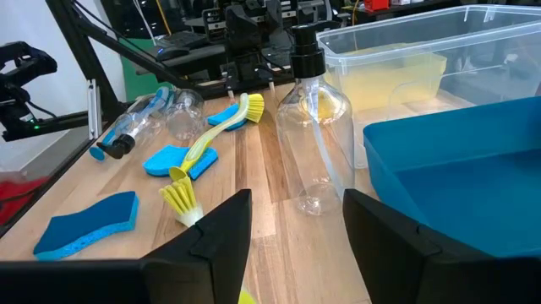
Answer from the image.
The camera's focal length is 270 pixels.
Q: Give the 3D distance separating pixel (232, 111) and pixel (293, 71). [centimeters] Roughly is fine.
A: about 33 centimeters
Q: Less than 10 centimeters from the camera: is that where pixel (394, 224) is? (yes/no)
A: yes
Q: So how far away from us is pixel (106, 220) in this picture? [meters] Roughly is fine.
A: about 0.33 meters
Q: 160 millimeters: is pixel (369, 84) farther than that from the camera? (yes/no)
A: yes
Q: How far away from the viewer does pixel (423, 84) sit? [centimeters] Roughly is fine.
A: about 29 centimeters
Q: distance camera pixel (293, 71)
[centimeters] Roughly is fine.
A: about 24 centimeters
